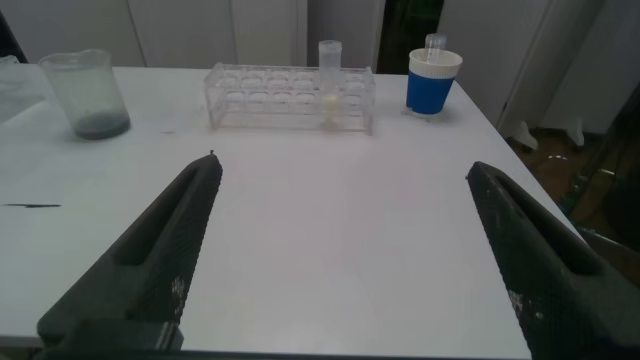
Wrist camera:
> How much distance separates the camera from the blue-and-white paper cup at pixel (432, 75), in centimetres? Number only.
48
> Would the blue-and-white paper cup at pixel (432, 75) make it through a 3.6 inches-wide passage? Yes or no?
Yes.
